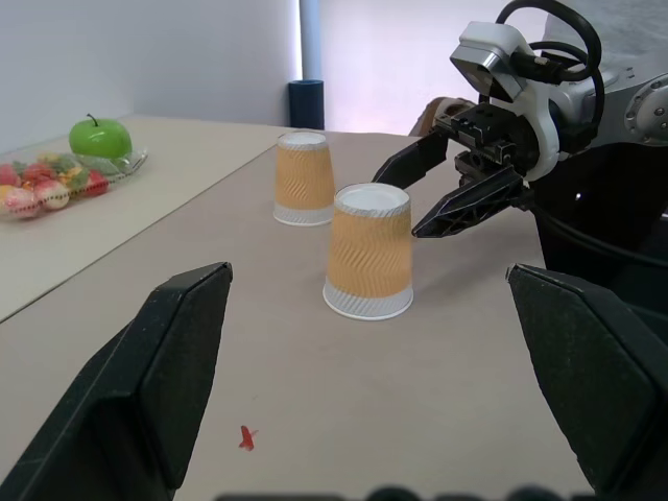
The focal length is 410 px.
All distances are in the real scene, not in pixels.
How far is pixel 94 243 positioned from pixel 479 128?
36.3 cm

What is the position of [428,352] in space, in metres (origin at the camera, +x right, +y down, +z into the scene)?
(0.062, 0.066, 0.270)

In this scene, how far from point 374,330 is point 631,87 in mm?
254

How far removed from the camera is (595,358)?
70 mm

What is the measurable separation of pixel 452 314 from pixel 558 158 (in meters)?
0.139

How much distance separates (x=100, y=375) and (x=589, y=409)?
0.081 metres

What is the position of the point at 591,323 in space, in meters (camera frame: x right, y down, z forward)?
(0.045, 0.013, 0.072)

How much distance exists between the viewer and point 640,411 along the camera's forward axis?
0.200ft

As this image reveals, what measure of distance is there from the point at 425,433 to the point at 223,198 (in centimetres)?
36.6

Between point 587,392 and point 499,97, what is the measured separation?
0.827 feet

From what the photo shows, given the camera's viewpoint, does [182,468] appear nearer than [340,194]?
Yes

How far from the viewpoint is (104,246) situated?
1.296ft

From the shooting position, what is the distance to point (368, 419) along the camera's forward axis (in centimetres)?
22.7

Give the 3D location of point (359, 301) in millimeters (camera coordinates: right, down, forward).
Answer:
(19, 36, 302)

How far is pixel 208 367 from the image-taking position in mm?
84

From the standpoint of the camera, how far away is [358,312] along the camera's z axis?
0.304 meters

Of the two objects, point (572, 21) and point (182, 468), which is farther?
point (572, 21)

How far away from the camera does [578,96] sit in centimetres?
28.9

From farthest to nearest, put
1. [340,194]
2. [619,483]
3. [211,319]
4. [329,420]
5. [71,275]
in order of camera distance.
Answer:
[71,275], [340,194], [329,420], [211,319], [619,483]

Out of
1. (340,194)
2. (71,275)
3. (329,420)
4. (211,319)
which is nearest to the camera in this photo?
(211,319)

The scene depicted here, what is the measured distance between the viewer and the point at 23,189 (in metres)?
0.444

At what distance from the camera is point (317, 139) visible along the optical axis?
41.1 centimetres

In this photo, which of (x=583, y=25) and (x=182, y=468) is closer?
(x=182, y=468)
